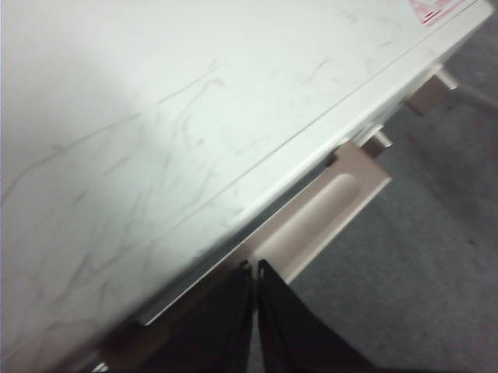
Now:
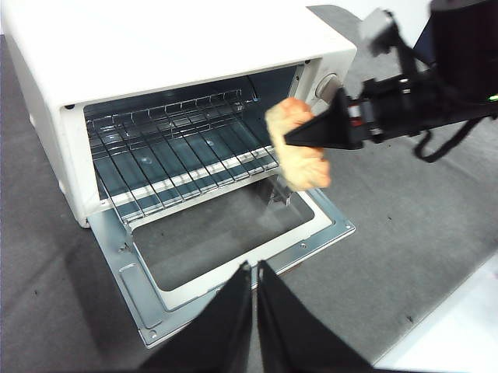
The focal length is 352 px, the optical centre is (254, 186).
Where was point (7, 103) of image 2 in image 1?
out of view
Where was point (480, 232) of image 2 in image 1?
out of view
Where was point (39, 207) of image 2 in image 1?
out of view
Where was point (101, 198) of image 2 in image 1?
out of view
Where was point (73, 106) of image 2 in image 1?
out of view
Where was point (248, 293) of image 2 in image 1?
on the gripper
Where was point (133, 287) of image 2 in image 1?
out of view
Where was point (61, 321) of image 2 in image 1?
out of view
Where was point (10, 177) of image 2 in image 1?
out of view
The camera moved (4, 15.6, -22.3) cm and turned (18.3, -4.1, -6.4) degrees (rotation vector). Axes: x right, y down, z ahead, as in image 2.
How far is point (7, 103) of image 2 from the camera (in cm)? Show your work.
Match in image 1: out of view, so can't triangulate
Depth by eye ≈ 53.2 cm
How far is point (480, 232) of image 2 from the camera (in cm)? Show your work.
Match in image 1: out of view, so can't triangulate
Depth by eye ≈ 57.5 cm
